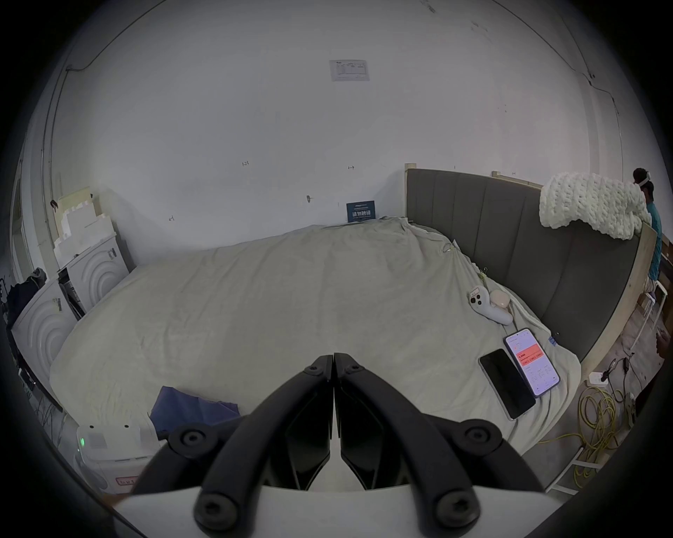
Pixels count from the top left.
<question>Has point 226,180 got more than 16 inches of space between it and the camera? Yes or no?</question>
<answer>yes</answer>
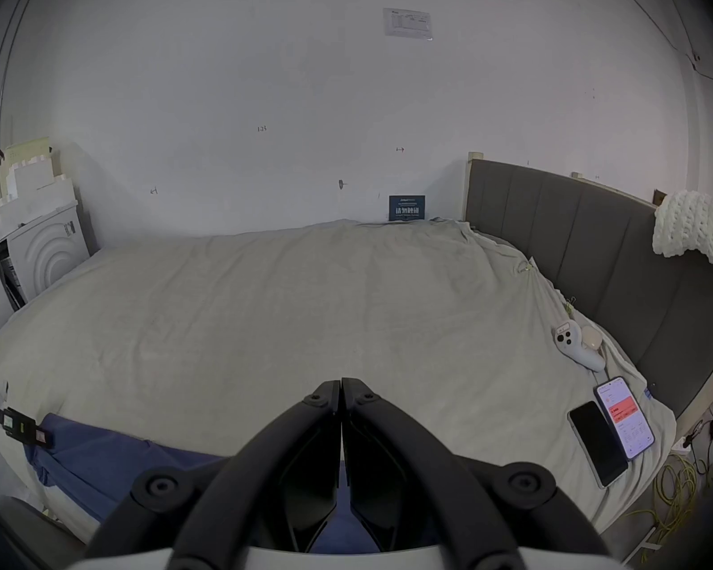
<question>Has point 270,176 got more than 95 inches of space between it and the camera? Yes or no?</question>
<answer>no</answer>
